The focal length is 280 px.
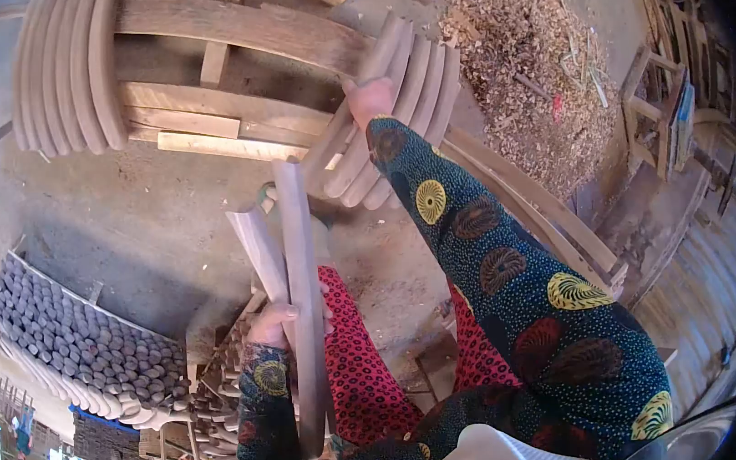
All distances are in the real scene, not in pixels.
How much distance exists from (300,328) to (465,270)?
20.5cm

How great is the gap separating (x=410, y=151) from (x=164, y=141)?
0.494 meters

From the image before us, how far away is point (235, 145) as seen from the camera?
0.513 metres

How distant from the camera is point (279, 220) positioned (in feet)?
1.003

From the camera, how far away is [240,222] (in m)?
0.271

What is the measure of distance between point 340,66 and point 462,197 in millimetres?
415

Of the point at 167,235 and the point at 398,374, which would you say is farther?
the point at 398,374

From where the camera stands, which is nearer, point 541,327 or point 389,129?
point 541,327

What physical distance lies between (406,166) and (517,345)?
0.231 metres

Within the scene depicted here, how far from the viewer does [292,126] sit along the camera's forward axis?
1.780 ft

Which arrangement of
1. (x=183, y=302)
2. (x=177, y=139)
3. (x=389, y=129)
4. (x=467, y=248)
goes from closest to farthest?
(x=467, y=248)
(x=389, y=129)
(x=177, y=139)
(x=183, y=302)

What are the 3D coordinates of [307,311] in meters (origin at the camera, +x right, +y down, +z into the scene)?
(-0.071, 0.098, 0.320)

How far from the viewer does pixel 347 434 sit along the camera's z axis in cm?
41.3

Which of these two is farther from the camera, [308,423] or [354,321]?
[354,321]

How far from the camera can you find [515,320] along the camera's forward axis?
17.8 cm

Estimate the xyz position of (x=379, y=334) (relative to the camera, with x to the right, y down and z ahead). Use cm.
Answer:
(6.5, 54.5, 139.1)

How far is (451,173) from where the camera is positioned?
28.7 cm

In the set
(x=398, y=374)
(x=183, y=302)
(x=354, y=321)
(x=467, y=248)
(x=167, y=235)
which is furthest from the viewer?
(x=398, y=374)

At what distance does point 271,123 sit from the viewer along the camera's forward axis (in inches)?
20.53

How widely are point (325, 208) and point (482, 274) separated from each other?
0.645 meters

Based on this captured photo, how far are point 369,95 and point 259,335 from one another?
0.399 m

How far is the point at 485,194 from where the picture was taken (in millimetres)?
269

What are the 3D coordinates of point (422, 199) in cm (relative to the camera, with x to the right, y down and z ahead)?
(6.0, -3.3, 30.4)
